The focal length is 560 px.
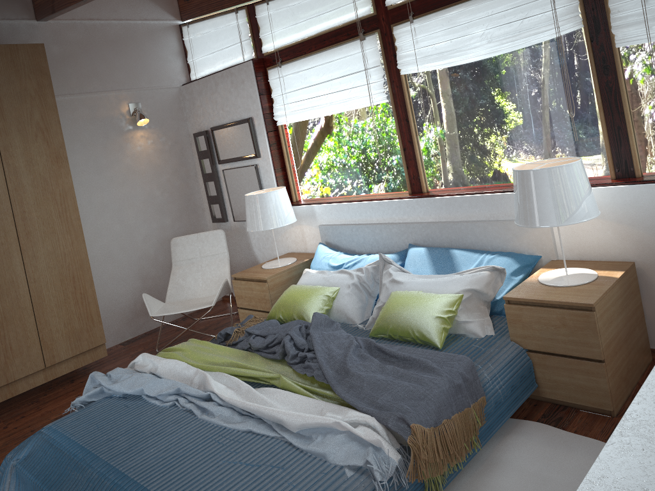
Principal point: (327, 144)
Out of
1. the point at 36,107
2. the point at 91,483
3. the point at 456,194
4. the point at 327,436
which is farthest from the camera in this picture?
the point at 36,107

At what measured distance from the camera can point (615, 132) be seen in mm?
2967

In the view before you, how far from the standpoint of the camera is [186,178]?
217 inches

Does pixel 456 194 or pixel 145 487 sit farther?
pixel 456 194

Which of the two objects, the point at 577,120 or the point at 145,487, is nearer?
the point at 145,487

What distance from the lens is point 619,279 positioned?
2.67 m

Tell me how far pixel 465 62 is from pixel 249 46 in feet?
7.01

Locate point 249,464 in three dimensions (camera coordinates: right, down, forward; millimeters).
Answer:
(-295, 1205, 2100)

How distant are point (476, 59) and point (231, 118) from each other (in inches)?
96.2

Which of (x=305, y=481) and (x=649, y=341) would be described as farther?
(x=649, y=341)

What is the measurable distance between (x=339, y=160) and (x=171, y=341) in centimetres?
208

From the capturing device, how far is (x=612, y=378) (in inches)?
97.2

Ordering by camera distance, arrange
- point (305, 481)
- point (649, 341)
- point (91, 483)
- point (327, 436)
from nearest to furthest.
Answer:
point (305, 481) < point (327, 436) < point (91, 483) < point (649, 341)

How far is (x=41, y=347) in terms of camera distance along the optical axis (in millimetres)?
3897

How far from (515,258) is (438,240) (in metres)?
0.60

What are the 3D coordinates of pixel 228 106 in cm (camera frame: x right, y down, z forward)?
(-91, -34, 508)

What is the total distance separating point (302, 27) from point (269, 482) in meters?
3.25

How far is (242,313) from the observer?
14.1 ft

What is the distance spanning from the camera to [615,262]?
9.51ft

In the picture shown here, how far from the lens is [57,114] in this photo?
13.6 ft

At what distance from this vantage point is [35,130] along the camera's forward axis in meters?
4.04

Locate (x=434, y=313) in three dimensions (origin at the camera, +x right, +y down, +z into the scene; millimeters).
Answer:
(545, 861, 2839)

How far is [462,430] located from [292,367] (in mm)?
854
